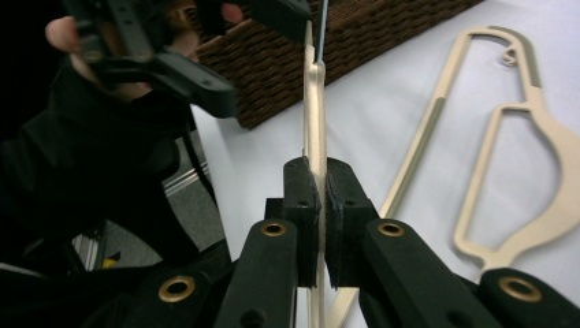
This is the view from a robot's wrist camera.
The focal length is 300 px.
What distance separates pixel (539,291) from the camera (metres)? 0.054 metres
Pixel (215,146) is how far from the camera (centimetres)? 40.1 centimetres
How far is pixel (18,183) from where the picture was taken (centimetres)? 29.4 centimetres
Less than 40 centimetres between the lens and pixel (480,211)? yes
